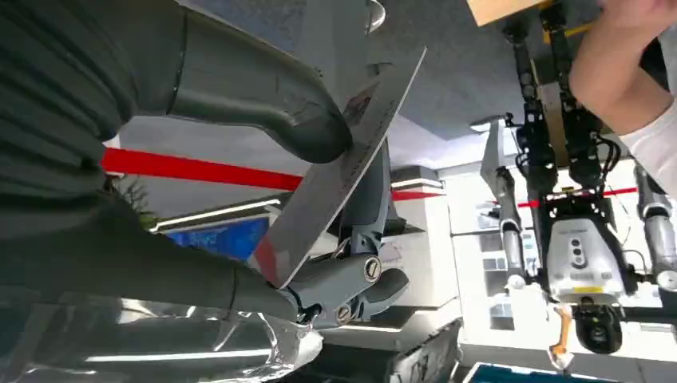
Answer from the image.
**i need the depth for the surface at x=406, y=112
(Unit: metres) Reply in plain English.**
The surface at x=406, y=112 sits 2.970 m from the camera.

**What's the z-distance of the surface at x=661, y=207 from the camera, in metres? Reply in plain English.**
Seen from the camera, the surface at x=661, y=207 lies at a depth of 1.394 m.

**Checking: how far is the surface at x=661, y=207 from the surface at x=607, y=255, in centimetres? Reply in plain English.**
The Euclidean distance from the surface at x=661, y=207 to the surface at x=607, y=255 measures 27.5 cm.

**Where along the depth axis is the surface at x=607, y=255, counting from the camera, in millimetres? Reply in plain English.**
The z-distance from the camera to the surface at x=607, y=255 is 1469 mm.

